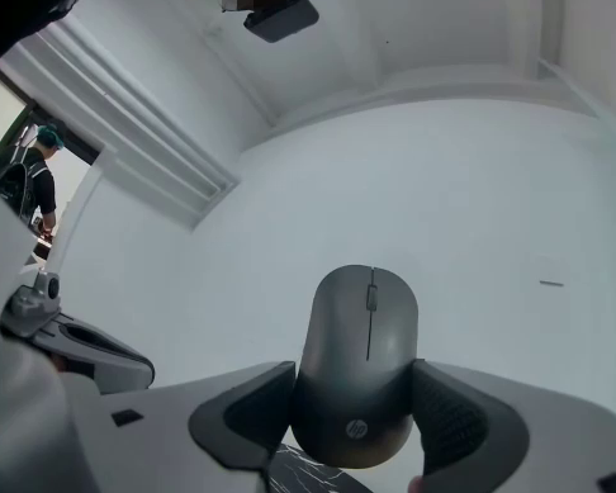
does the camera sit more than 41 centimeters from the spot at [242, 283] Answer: Yes.
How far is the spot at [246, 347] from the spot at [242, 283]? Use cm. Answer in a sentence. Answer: That's roughly 32.7 centimeters.
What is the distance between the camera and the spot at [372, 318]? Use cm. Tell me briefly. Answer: About 9.4 centimeters from the camera.
